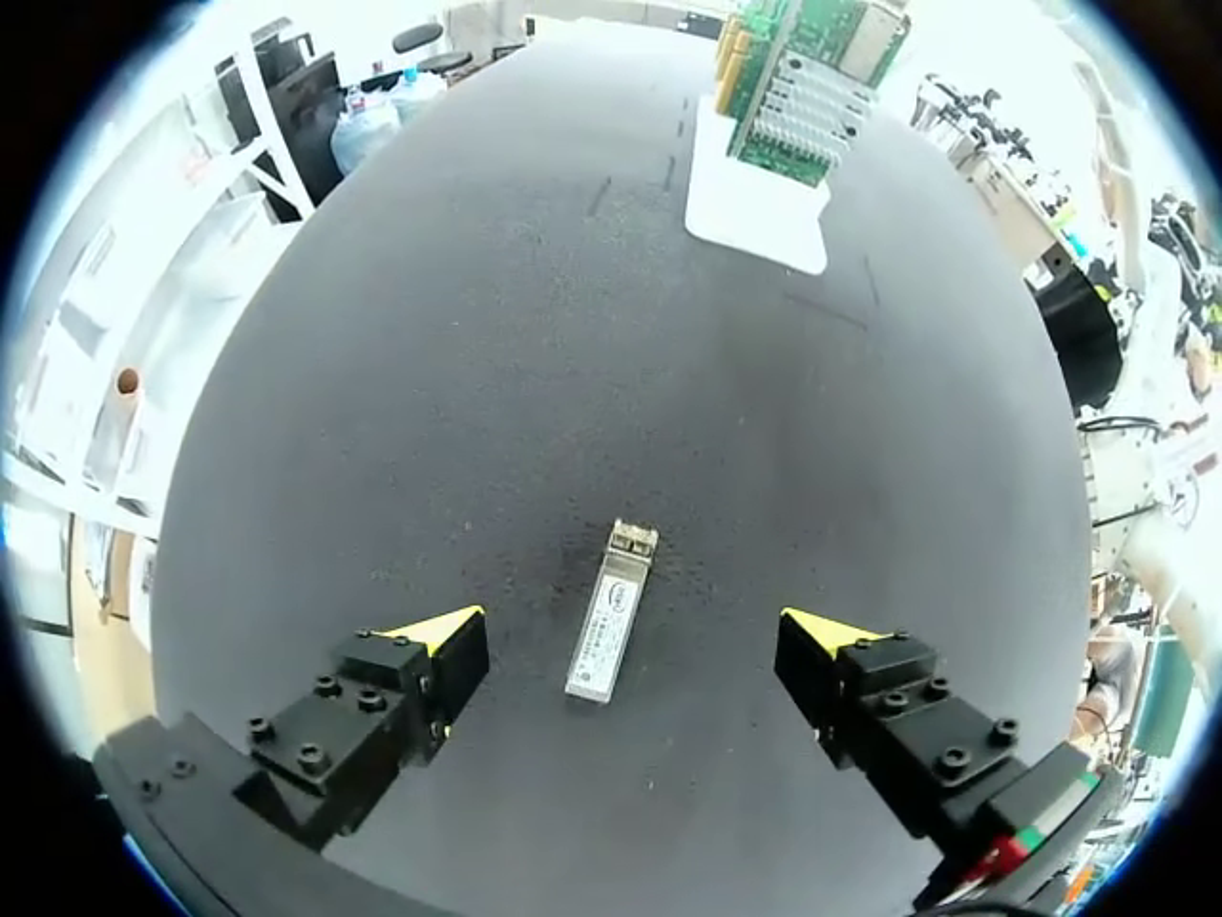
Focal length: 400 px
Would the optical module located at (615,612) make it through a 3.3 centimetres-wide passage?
Yes
